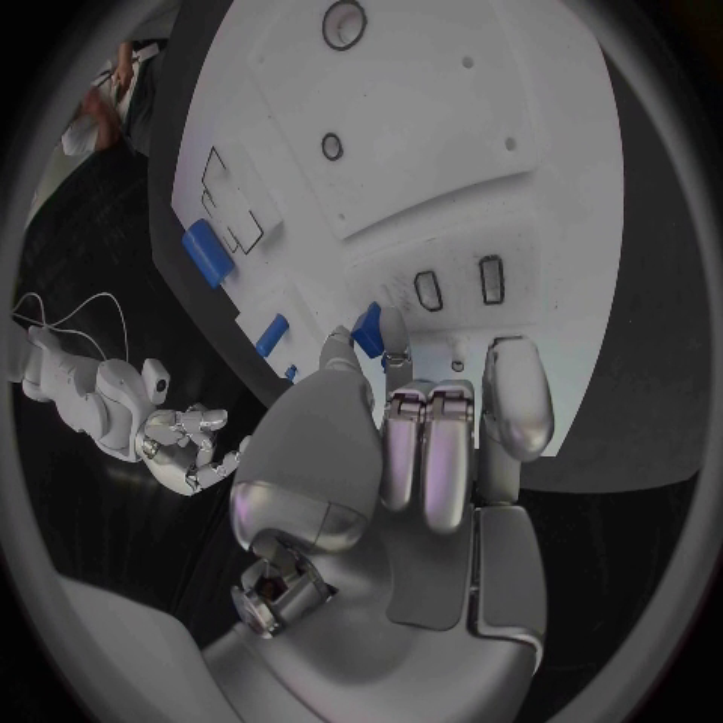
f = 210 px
Depth to point (356, 259), please.
Answer:
124 millimeters
Can you tell how far point (315, 353) is from the camera?
Answer:
193 millimeters
Tell me the distance from the viewpoint to point (243, 160).
Answer:
92 millimeters
